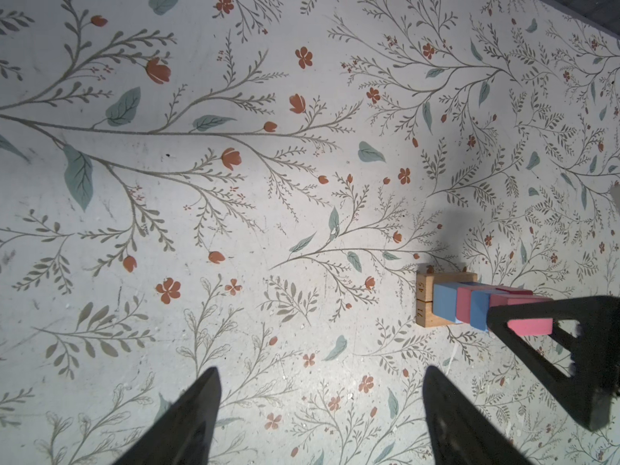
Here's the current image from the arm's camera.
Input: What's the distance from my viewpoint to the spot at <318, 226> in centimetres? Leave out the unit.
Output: 24.0
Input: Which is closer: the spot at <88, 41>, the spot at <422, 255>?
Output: spot at <88, 41>
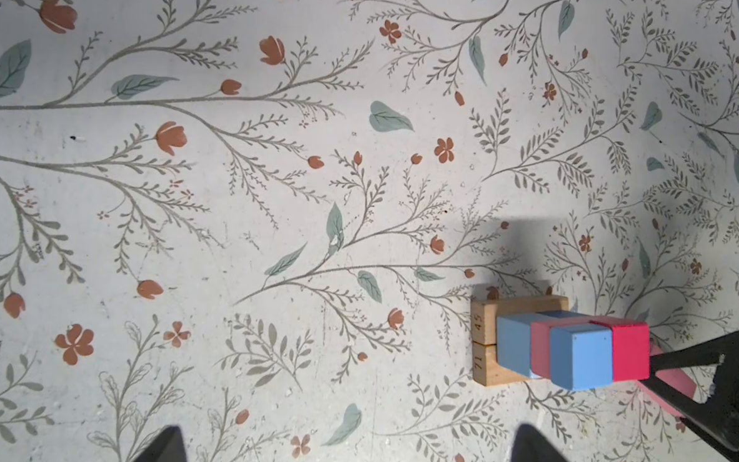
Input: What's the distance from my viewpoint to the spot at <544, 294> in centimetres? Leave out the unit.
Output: 32.5
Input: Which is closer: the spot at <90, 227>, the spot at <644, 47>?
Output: spot at <90, 227>
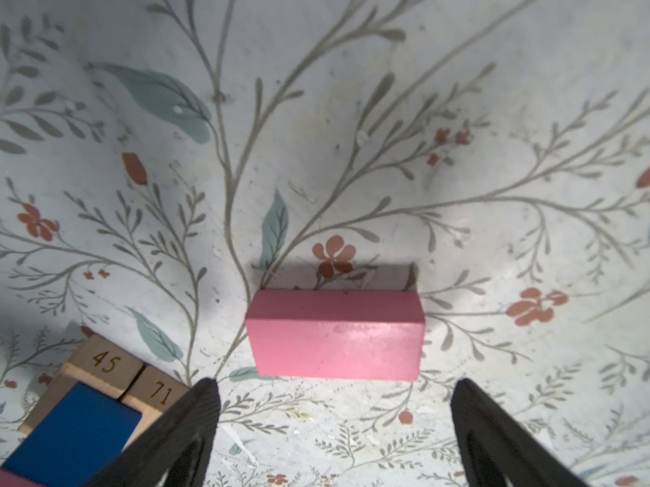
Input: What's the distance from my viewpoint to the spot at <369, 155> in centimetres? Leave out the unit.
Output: 7.9
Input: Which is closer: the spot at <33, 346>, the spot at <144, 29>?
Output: spot at <144, 29>
